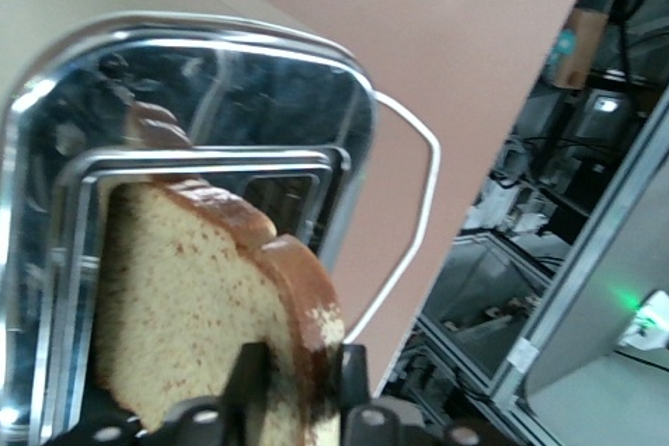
Q1. Quick check: fingertips to the bread, along the approach axis, how far? Report lengths in cm. Round it. Return JSON.
A1. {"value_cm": 1}

Q2. left/right + up/down from the gripper axis to the bread
Report lengths in cm. Round it. Return JSON. Positive means right and down.
A2. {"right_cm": -3, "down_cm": -3}

